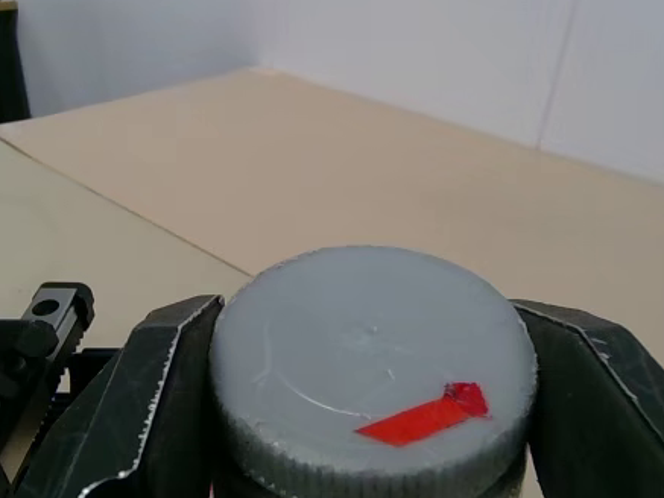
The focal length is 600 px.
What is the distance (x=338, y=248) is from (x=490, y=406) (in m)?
0.036

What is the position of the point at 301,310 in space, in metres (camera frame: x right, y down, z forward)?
(-0.005, 0.009, 0.088)

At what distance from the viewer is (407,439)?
2.75 inches

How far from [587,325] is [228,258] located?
0.332 metres

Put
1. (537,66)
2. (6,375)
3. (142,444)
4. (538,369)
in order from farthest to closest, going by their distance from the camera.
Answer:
1. (537,66)
2. (6,375)
3. (538,369)
4. (142,444)

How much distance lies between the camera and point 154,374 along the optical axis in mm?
67

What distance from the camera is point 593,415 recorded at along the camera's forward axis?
0.071m

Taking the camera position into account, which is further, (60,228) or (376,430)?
(60,228)

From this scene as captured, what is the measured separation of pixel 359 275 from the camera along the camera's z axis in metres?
0.094

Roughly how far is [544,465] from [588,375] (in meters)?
0.017

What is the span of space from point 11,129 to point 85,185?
164 millimetres

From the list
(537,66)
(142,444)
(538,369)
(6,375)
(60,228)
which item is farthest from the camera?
(537,66)

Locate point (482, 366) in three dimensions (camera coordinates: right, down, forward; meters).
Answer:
(0.020, 0.016, 0.079)

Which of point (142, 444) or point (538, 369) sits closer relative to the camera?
point (142, 444)

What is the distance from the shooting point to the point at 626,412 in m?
0.064

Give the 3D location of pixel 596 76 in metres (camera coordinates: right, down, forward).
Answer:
(0.252, -0.164, 0.576)

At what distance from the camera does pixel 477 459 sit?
0.070m

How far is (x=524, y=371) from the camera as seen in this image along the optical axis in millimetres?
80

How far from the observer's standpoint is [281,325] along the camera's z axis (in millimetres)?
85

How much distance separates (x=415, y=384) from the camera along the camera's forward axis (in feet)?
0.251
